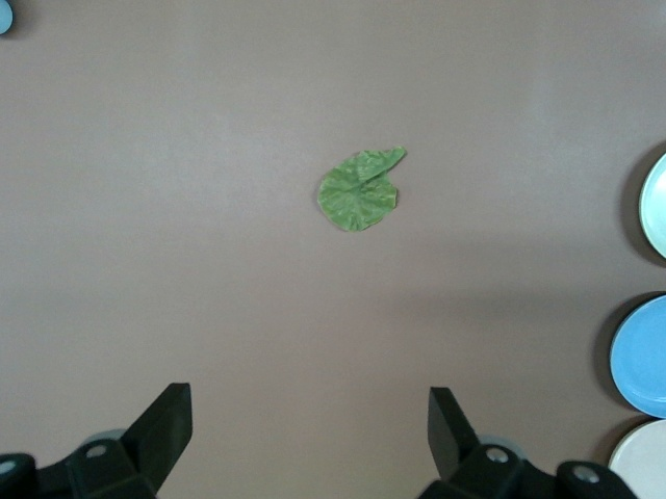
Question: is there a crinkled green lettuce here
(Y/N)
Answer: Y.

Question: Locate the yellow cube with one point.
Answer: Not found.

